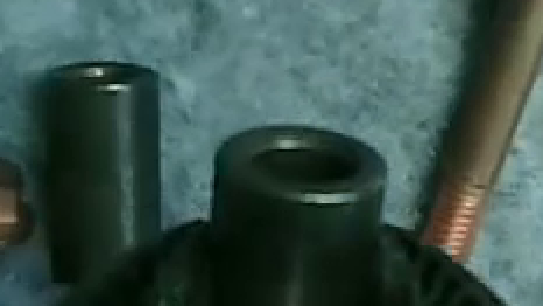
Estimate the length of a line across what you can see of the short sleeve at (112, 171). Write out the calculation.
Actual size ≈ 1.9 cm
Endpoints: (41, 173), (160, 171)
Size in the image = √((160 - 41)² + (173 - 171)²) = 119 px
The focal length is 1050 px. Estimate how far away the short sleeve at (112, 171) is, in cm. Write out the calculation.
Depth = focal length · actual size / size in the image = 1050 · 1.9 / 119 = 16.8 cm
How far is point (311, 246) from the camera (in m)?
0.109
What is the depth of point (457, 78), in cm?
18.0
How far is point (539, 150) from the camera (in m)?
0.185
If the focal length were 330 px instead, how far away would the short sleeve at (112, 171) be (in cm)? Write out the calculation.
Depth = focal length · actual size / size in the image = 330 · 1.9 / 119 = 5.3 cm
